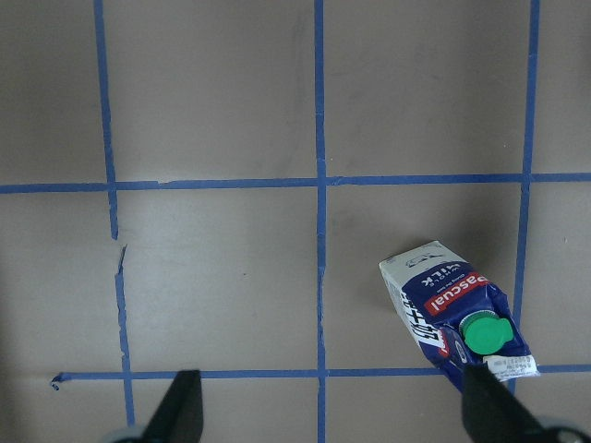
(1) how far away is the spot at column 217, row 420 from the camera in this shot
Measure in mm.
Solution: 545 millimeters
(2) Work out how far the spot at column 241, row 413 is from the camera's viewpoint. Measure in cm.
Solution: 54.3 centimeters
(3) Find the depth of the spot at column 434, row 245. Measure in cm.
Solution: 48.9 centimeters
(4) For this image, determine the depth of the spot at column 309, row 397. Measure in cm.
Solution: 53.8 centimeters
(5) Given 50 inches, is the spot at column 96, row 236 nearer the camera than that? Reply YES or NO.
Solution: YES
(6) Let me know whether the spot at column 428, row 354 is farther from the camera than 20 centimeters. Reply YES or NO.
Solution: YES
